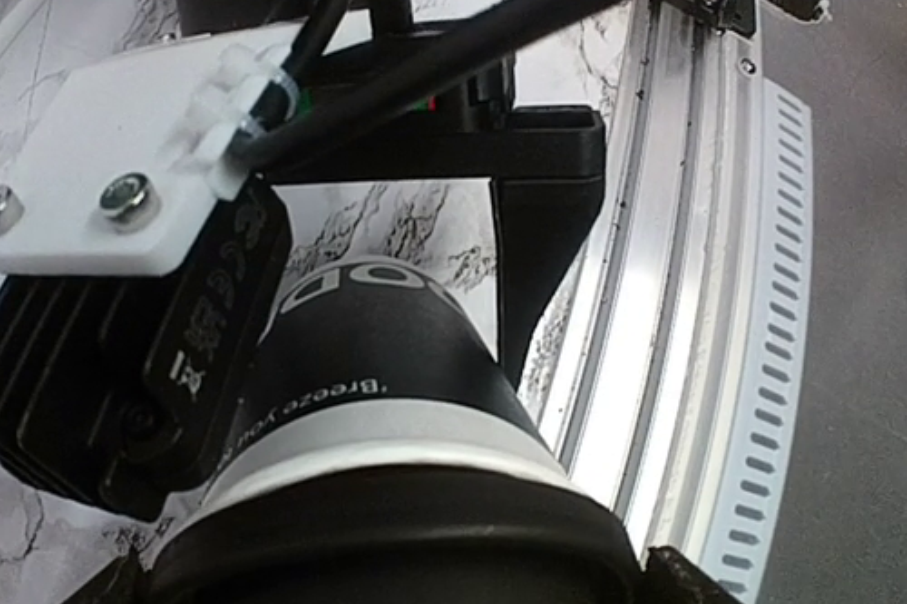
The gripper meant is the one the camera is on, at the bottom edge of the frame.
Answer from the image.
Q1. What planar move lines the claw up with the takeout coffee at x=378, y=372, no forward motion, in centimetres?
A1. left: 0.3 centimeters / up: 3.3 centimeters

Q2. Would moving the gripper 4 centimeters in its pointing direction leave it still before the takeout coffee at x=378, y=372? Write 1 for yes and 0 for no.
A2. 0

Q3. I want to know how far the round black lid at x=396, y=545 is from the camera. In centimetres, please.
A3. 6.6 centimeters

